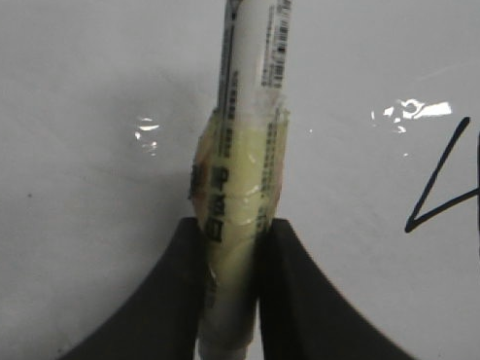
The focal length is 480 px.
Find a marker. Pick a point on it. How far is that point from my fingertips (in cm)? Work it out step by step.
Where the fingertips would meet: at (234, 253), depth ≈ 11.6 cm
Marker: at (256, 69), depth ≈ 9.9 cm
Forward = object depth − fingertip depth = 9.9 − 11.6 = -1.7 cm
Right of the fingertips ≈ 0.5 cm
Down from the fingertips ≈ -4.3 cm
Total distance = √(forward² + right² + down²) = √((-1.7)² + 0.5² + (-4.3)²) = 4.7 cm
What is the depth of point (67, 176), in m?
0.157
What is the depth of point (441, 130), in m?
0.196
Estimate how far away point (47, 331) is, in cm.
15.6
